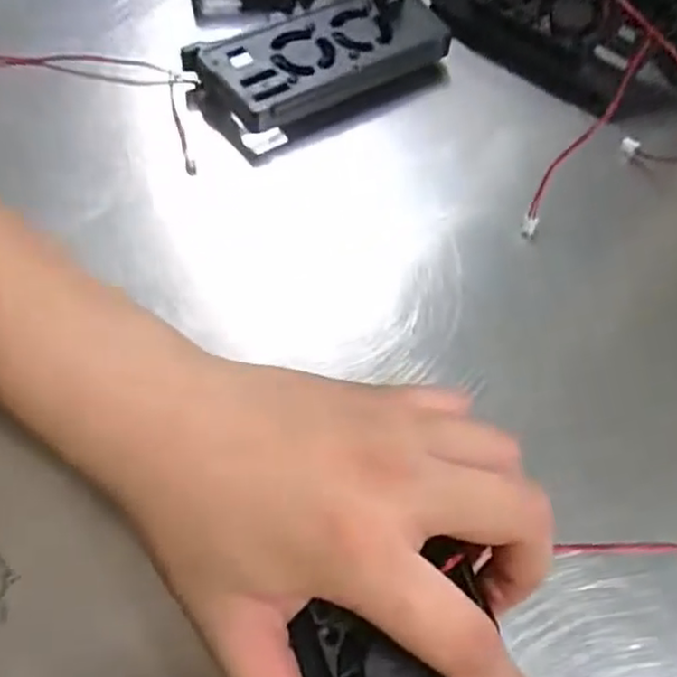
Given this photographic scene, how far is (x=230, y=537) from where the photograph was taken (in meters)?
0.206

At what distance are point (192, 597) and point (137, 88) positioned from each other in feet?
1.007

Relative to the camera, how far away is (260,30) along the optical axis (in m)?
0.406

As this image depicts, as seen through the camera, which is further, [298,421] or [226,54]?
[226,54]

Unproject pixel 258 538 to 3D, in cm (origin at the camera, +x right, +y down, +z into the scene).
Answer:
(-2.4, 5.9, 20.5)

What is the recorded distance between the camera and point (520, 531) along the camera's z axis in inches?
8.53

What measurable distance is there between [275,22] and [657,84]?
0.233 meters

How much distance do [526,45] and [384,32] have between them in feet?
0.298

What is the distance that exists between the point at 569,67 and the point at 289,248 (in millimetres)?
226

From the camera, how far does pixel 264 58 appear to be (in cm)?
38.9

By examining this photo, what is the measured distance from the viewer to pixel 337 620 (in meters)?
0.227

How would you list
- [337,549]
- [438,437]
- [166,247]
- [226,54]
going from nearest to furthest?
1. [337,549]
2. [438,437]
3. [226,54]
4. [166,247]

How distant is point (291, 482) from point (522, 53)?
0.333 metres

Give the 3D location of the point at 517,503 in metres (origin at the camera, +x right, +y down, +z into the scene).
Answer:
(0.056, 0.051, 0.216)

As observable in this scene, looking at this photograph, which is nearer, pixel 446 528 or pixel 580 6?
pixel 446 528

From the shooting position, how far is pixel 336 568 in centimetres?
20.3

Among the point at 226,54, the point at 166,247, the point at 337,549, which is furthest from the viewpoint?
the point at 166,247

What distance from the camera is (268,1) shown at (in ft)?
1.375

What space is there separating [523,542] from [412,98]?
283 millimetres

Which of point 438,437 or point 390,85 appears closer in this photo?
point 438,437

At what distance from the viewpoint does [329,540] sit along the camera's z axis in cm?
20.4

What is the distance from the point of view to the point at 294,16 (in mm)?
401

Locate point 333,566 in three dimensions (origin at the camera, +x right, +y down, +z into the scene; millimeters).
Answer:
(-1, 67, 203)
